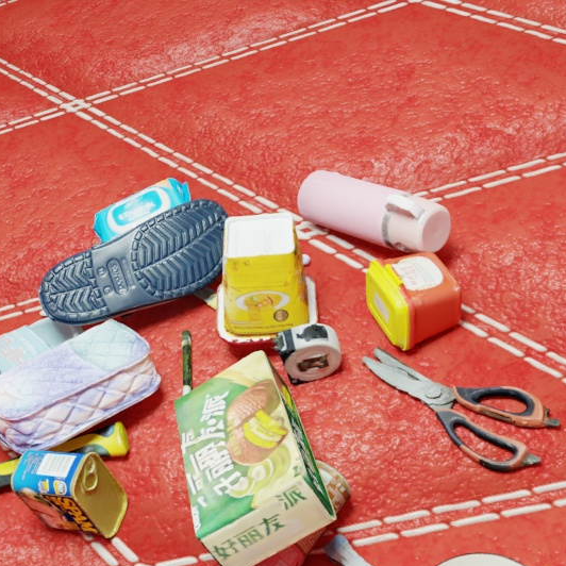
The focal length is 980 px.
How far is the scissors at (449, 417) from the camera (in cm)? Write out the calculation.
Opposite edges: (365, 364), (558, 422)
Actual span parallel to the image plane ≈ 20.4 cm
Span in the image = √((558 - 365)² + (422 - 364)²) = 202 px
Distance from the camera = focal length · actual span / span in the image = 980 · 20.4 / 202 = 99.0 cm
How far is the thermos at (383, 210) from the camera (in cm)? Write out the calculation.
Opposite edges: (298, 192), (449, 234)
Actual span parallel to the image plane ≈ 18.2 cm
Span in the image = √((449 - 298)² + (234 - 192)²) = 157 px
Distance from the camera = focal length · actual span / span in the image = 980 · 18.2 / 157 = 113.6 cm
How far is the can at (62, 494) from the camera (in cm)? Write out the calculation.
Opposite edges: (13, 491), (125, 491)
Actual span parallel to the image plane ≈ 11.7 cm
Span in the image = 125 - 13 = 112 px
Distance from the camera = focal length · actual span / span in the image = 980 · 11.7 / 112 = 102.4 cm
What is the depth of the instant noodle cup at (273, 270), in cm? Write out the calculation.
Opposite edges: (266, 213), (266, 341)
Actual span parallel to the image plane ≈ 14.4 cm
Span in the image = 341 - 213 = 128 px
Distance from the camera = focal length · actual span / span in the image = 980 · 14.4 / 128 = 110.2 cm
